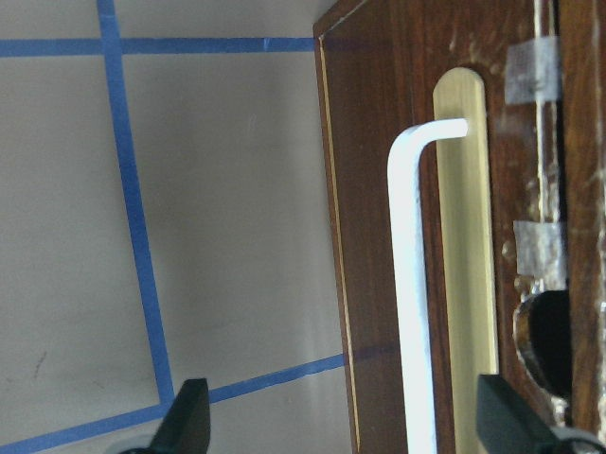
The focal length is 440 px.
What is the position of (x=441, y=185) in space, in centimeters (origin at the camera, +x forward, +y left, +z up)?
(20.3, -6.0, 1.8)

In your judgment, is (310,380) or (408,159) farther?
(310,380)

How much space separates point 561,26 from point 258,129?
214 millimetres

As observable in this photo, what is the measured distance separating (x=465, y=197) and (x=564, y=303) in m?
0.056

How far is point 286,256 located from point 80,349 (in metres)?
0.156

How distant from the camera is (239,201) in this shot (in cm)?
32.4

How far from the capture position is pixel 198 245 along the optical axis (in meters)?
0.318

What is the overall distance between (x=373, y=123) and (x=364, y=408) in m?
0.222

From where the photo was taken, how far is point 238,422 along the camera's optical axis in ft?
1.127

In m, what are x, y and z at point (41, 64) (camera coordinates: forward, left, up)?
(0.270, 0.165, 0.099)

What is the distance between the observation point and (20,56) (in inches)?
10.47

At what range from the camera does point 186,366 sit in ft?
1.067

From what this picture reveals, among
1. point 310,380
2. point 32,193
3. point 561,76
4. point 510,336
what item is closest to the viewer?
point 561,76

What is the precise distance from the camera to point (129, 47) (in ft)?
0.938

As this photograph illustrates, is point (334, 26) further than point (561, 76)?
Yes

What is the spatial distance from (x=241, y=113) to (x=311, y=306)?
0.158 meters

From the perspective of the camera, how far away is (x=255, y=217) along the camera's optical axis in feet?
1.083

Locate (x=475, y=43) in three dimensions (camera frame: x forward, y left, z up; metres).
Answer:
(0.178, -0.066, 0.074)

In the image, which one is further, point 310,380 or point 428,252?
point 310,380

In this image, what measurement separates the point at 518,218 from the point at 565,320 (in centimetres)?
4.0

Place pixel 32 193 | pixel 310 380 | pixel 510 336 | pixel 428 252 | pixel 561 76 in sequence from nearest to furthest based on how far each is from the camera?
pixel 561 76 → pixel 510 336 → pixel 428 252 → pixel 32 193 → pixel 310 380

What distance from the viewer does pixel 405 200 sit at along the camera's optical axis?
18.2 cm

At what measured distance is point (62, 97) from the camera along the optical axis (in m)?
0.277
